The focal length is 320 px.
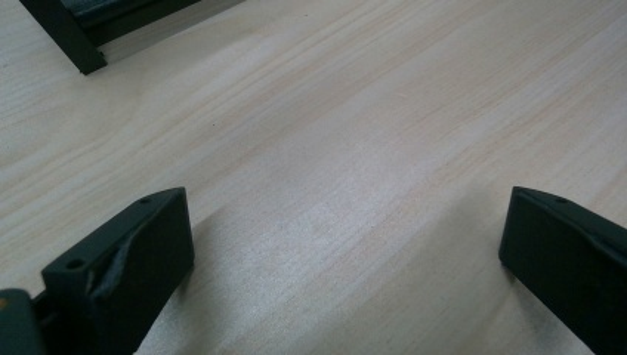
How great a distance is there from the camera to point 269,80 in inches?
6.39

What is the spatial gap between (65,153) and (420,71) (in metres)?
0.175

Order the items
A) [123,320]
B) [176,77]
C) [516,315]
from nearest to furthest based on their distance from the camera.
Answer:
1. [123,320]
2. [516,315]
3. [176,77]

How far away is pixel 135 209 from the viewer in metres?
0.077

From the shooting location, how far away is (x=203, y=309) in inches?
4.58

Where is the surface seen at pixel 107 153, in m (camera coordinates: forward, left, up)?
(0.147, 0.095, 0.011)

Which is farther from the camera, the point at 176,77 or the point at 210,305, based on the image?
the point at 176,77

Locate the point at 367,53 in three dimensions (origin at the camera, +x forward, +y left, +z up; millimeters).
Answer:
(169, -28, 65)

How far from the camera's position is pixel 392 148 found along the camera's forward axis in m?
0.144

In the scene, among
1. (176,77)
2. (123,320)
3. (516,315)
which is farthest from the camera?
(176,77)

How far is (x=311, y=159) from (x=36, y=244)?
117 millimetres

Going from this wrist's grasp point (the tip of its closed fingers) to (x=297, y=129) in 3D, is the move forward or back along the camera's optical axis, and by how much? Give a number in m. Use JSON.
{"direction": "forward", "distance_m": 0.036}

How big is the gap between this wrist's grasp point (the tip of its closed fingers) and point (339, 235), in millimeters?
21

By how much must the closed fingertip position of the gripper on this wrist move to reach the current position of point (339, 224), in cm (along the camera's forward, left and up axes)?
(1.6, -0.1, -1.1)

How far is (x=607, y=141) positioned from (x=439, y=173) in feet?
0.261

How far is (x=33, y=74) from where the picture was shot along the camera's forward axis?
169 millimetres

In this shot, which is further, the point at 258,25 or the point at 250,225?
the point at 258,25

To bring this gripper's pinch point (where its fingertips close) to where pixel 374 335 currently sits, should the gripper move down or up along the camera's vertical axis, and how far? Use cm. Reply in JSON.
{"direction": "down", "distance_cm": 4.8}

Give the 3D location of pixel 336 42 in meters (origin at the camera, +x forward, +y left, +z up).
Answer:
(0.173, -0.012, 0.073)

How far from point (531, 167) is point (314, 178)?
0.095 meters

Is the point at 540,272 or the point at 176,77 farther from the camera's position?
the point at 176,77

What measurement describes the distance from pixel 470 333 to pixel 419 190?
5.6 centimetres

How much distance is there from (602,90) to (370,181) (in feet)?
0.416

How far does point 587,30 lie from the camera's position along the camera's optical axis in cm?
17.5

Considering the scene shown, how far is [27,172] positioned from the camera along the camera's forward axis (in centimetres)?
14.3

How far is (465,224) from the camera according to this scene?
0.128m

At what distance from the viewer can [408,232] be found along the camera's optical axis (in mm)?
127
